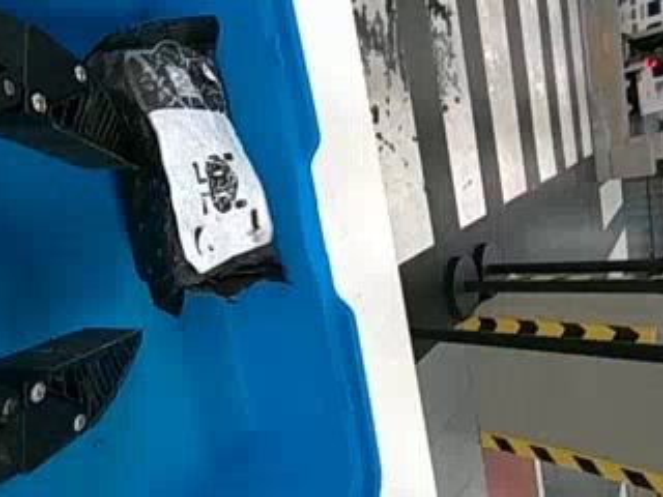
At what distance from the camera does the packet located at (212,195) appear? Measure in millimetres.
I'd estimate 203 mm.
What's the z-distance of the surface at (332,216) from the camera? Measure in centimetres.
It's 35.3 cm away.
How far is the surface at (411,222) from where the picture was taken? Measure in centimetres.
Around 205.1 cm.
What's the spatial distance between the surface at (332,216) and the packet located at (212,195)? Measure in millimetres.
About 159 mm.
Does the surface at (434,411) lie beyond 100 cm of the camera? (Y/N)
Y
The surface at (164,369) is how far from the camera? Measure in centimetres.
Roughly 23.6 cm.
